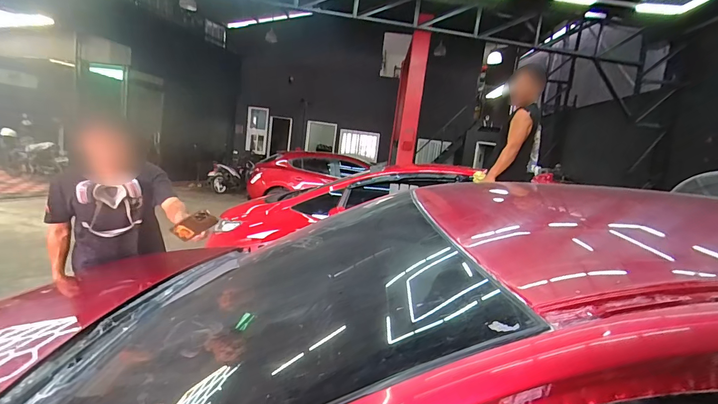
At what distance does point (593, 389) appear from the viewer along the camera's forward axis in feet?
1.198

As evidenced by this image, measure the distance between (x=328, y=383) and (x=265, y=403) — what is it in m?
0.078

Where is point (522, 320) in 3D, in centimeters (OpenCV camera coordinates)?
(18.3, 13.2, 39.6)

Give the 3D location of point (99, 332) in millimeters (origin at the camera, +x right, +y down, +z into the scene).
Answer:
(-672, 339, 919)

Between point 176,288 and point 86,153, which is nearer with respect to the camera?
point 176,288

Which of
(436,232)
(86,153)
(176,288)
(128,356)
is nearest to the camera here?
(436,232)

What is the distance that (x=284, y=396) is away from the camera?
15.78 inches

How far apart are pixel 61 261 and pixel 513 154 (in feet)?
8.959

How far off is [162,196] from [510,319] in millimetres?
1702

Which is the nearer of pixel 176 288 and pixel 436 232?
pixel 436 232

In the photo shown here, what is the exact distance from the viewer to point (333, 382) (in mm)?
390

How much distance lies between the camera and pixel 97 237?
1.583m

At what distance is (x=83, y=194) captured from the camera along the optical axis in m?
1.468

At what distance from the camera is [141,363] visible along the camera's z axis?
136.9 cm

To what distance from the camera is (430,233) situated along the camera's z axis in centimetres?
70.9

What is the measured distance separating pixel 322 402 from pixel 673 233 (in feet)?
3.700

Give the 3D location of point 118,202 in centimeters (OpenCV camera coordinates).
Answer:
(-106.2, 0.1, 157.0)

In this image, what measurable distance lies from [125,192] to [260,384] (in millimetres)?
1501

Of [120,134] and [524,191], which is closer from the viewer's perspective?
[120,134]

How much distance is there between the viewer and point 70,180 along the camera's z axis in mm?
1527

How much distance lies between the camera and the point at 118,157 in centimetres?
165.6

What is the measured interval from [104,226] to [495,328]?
175.0 cm

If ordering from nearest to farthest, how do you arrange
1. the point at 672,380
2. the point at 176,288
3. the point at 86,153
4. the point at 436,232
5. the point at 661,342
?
1. the point at 672,380
2. the point at 661,342
3. the point at 436,232
4. the point at 176,288
5. the point at 86,153
